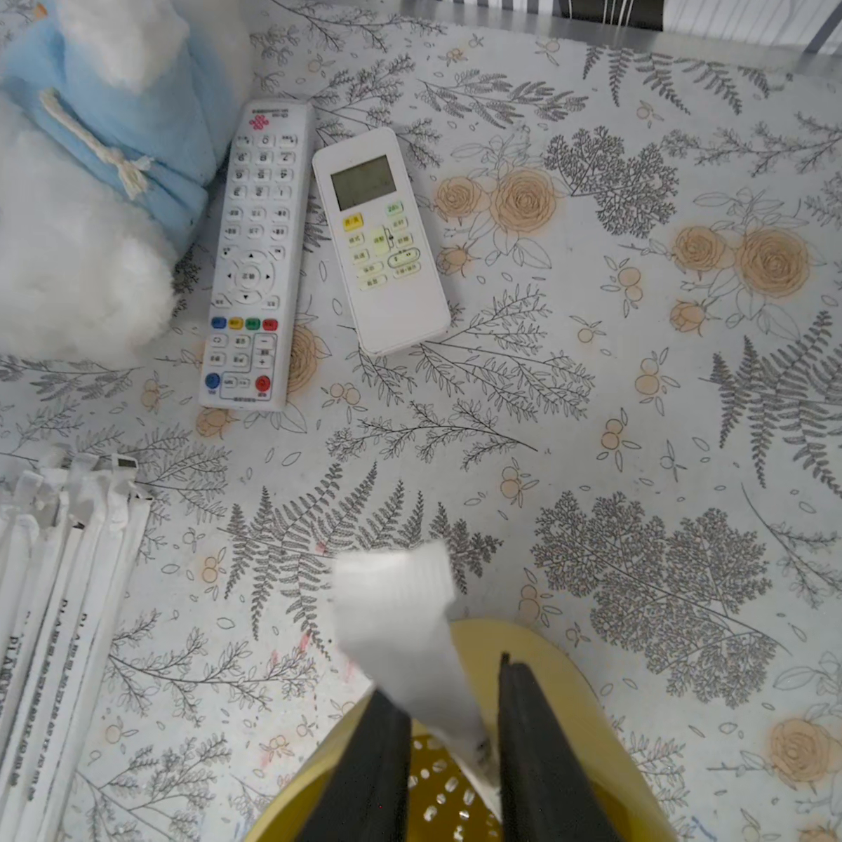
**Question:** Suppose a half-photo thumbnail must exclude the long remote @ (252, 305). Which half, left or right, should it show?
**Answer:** Right

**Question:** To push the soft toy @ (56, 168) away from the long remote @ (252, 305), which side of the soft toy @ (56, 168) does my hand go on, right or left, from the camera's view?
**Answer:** Right

